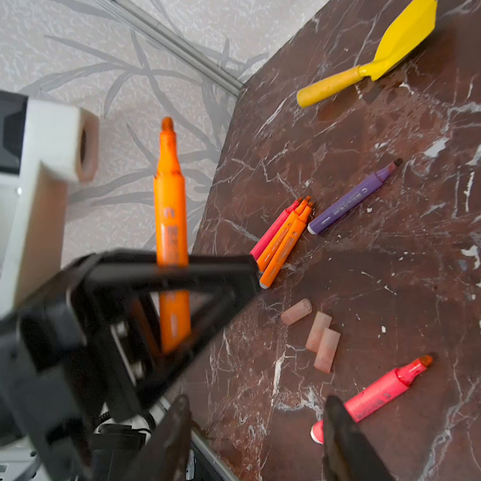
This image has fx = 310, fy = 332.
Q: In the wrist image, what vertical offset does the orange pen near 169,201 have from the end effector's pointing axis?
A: Move 0.032 metres up.
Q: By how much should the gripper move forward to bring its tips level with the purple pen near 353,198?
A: Approximately 0.250 metres.
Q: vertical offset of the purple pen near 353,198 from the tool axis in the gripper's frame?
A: You'd move 0.034 metres down.
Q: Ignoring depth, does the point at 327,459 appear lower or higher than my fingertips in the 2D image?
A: In the 2D image, the point at 327,459 appears lower than the fingertips.
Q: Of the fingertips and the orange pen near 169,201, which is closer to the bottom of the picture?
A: The fingertips are nearer the bottom of the picture than the orange pen near 169,201.
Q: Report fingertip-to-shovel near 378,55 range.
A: 0.418 metres from the fingertips.
